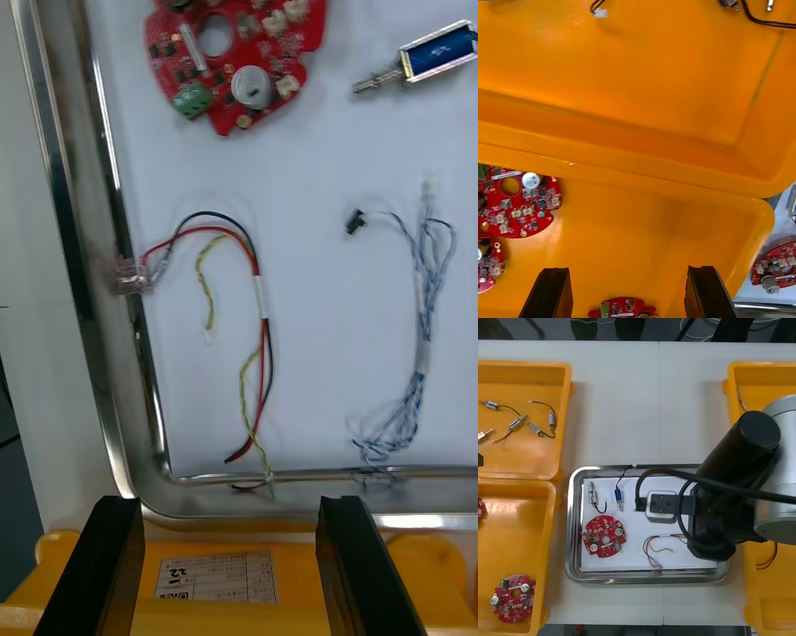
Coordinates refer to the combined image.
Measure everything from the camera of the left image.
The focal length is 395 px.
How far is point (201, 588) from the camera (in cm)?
22.8
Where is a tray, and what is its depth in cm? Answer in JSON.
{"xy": [99, 298], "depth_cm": 20.8}
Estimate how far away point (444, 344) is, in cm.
21.2
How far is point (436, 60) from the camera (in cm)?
17.3
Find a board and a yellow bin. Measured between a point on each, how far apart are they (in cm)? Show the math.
Board: at (235, 54), depth ≈ 18.8 cm
Yellow bin: at (213, 581), depth ≈ 23.2 cm
Gap across the image ≈ 28.6 cm
Depth gap = 23.2 - 18.8 = 4.4 cm
Straight-line distance = √(gap across the image² + depth gap²) = √(28.6² + 4.4²) = 28.9 cm
